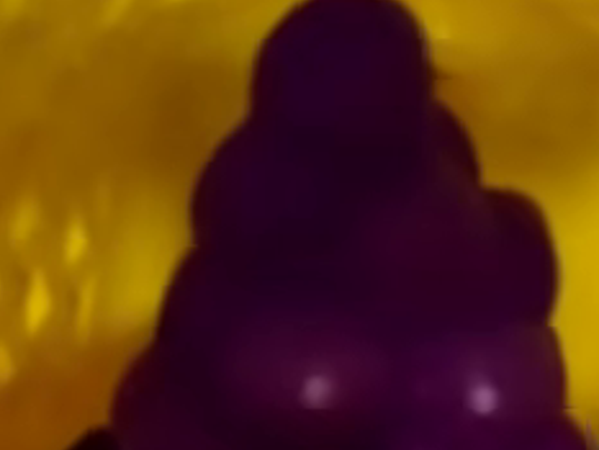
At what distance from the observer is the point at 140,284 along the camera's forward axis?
0.702ft

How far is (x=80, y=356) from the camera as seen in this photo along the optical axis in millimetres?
202

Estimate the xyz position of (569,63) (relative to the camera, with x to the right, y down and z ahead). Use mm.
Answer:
(63, -38, 227)

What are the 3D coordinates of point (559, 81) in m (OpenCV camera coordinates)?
(0.061, -0.034, 0.228)

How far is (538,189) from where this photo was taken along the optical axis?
226 millimetres

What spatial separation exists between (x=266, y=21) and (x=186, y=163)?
36 mm

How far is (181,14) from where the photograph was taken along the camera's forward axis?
0.684ft

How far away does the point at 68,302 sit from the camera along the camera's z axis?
0.636ft

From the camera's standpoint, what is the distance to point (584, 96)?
0.748 ft

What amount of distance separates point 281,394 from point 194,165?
0.411 feet

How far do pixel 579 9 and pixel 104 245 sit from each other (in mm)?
116

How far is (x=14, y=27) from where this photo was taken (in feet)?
0.507

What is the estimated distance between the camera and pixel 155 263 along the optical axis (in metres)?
0.216

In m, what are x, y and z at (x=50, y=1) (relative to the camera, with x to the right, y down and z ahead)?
(-0.043, -0.038, 0.164)

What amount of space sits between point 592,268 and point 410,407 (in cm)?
13.6

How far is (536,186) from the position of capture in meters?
0.226
